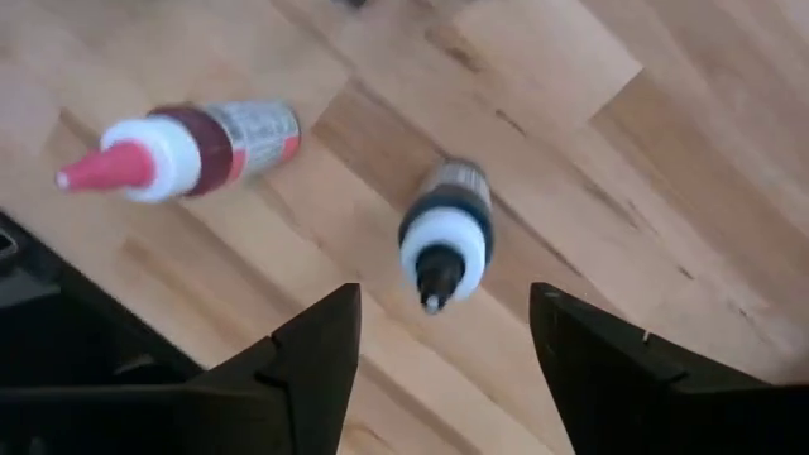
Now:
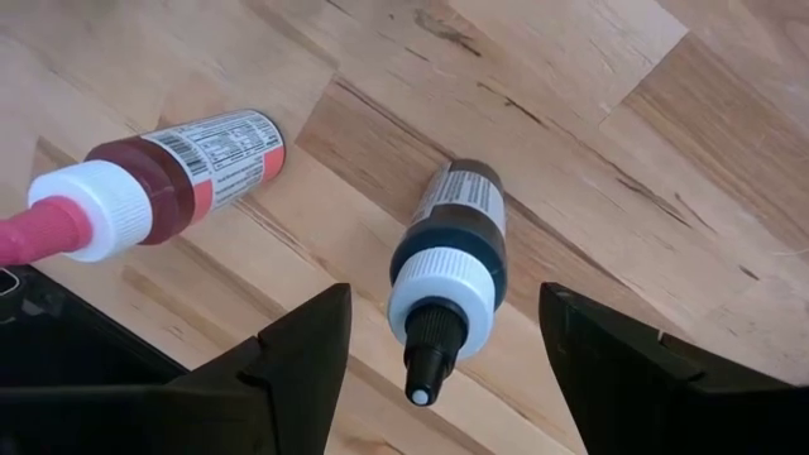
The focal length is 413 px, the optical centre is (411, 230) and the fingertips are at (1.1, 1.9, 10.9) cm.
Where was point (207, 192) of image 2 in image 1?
[242, 159]
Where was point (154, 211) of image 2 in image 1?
[203, 166]
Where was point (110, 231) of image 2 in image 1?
[170, 175]
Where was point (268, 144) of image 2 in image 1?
[288, 129]
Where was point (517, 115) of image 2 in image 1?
[504, 124]
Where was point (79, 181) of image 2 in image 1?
[151, 129]
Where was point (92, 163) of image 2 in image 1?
[158, 119]
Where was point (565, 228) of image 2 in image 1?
[538, 224]
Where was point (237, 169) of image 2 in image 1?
[264, 146]
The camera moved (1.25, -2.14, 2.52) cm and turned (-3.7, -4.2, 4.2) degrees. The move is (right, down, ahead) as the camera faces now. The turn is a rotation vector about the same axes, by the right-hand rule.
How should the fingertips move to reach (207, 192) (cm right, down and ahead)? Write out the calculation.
In image 1: (242, 159)
Lens distortion: small
With the camera's turn undone = (242, 159) rotated by (3.7, 4.2, -4.2) degrees = (269, 145)
Disparity in x = 269 - 207 = 62 px
Pixels from centre = 269 - 411 = -142 px
Depth = (focal length * move right - pixels from centre * move ahead) / disparity = (413 * 1.25 - (-142) * 2.52) / 62 = (516.25 - (-357.84)) / 62 = 874.09 / 62 = 14.1 cm
Right of the camera = (x - centre x) * depth / focal length = (207 - 411) * 14.1 / 413 = -7.0 cm
Down from the camera = (y - centre y) * depth / focal length = (192 - 230) * 14.1 / 413 = -1.3 cm
From the fingertips = (right, down, depth) - fingertips = (-7.0, -1.3, 14.1) - (1.1, 1.9, 10.9) = (-8.1, -3.2, 3.2) cm
Between the fingers? no
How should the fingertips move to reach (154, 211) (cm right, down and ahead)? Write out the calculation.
In image 1: (203, 166)
Lens distortion: small
With the camera's turn undone = (203, 166) rotated by (3.7, 4.2, -4.2) degrees = (233, 155)
Disparity in x = 233 - 154 = 79 px
Pixels from centre = 233 - 411 = -178 px
Depth = (focal length * move right - pixels from centre * move ahead) / disparity = (413 * 1.25 - (-178) * 2.52) / 79 = (516.25 - (-448.56)) / 79 = 964.81 / 79 = 12.2 cm
Right of the camera = (x - centre x) * depth / focal length = (154 - 411) * 12.2 / 413 = -7.6 cm
Down from the camera = (y - centre y) * depth / focal length = (211 - 230) * 12.2 / 413 = -0.6 cm
From the fingertips = (right, down, depth) - fingertips = (-7.6, -0.6, 12.2) - (1.1, 1.9, 10.9) = (-8.7, -2.5, 1.3) cm
Between the fingers? no
